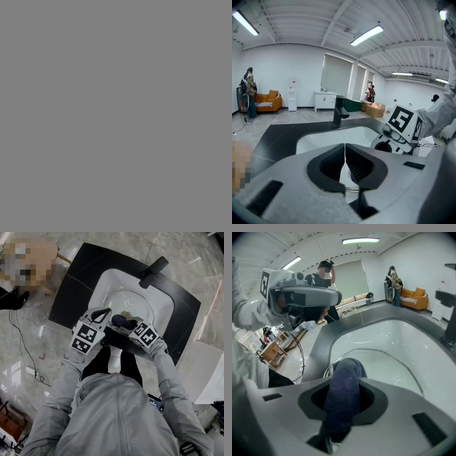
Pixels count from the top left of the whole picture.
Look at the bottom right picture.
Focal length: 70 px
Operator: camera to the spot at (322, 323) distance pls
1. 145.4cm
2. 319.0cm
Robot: 2.
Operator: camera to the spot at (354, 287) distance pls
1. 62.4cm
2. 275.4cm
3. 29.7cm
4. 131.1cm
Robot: 2.
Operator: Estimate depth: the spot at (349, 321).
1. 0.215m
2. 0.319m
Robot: 2.
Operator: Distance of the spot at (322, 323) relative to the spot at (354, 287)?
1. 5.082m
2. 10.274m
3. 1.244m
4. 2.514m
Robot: 4.
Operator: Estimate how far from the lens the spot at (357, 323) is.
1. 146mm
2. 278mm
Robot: 2.
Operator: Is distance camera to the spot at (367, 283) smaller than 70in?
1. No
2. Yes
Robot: 1.
